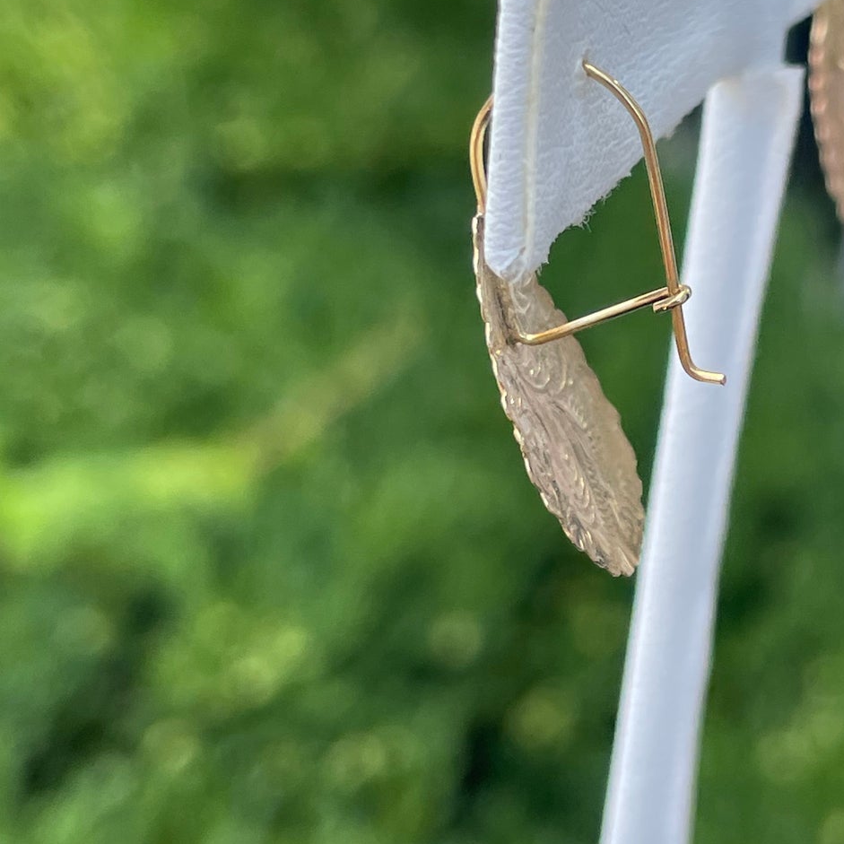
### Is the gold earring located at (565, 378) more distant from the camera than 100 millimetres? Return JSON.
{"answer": true}

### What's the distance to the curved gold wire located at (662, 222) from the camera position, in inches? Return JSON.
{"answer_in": 6.4}

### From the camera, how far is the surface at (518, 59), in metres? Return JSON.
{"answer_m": 0.153}

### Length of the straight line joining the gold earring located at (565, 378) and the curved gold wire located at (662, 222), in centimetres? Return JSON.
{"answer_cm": 1.1}

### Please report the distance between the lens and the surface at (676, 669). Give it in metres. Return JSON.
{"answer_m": 0.201}

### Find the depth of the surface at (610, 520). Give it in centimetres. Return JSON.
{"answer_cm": 16.3}

